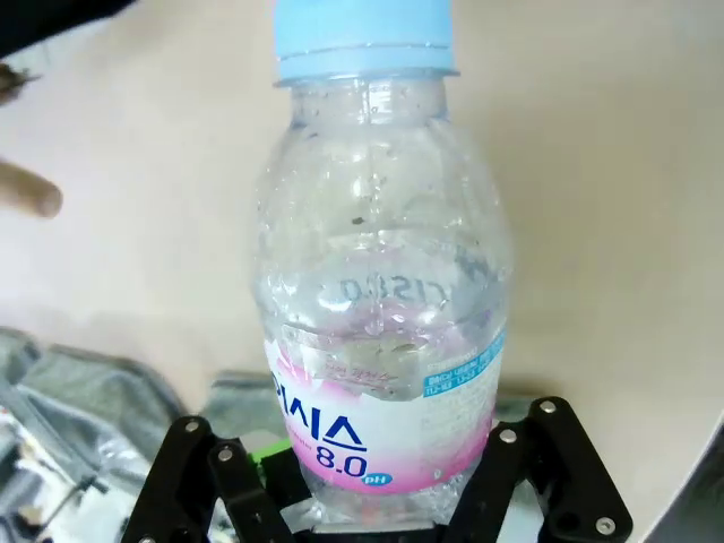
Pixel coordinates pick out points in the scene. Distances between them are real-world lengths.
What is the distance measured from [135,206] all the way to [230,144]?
4.04 inches

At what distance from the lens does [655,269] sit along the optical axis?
165 millimetres

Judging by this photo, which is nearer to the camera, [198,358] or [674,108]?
[674,108]

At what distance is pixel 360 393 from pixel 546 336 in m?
0.160

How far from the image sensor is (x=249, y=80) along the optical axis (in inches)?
7.10

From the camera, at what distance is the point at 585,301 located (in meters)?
0.188

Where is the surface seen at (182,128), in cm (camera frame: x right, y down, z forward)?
(-10.0, -8.6, 20.8)

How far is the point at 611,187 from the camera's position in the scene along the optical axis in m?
0.154

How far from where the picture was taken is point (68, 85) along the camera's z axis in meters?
0.215

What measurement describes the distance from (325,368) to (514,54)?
13.8cm

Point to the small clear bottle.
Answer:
(378, 294)

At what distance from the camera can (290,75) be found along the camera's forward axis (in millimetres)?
76

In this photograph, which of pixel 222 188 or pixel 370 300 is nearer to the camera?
pixel 370 300

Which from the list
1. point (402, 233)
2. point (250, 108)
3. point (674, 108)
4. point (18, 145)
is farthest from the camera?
point (18, 145)

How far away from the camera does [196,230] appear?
24.8 centimetres

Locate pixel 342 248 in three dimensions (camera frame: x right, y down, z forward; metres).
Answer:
(-0.003, -0.006, 0.077)

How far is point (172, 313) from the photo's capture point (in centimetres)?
30.8

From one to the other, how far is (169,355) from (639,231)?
0.366 meters
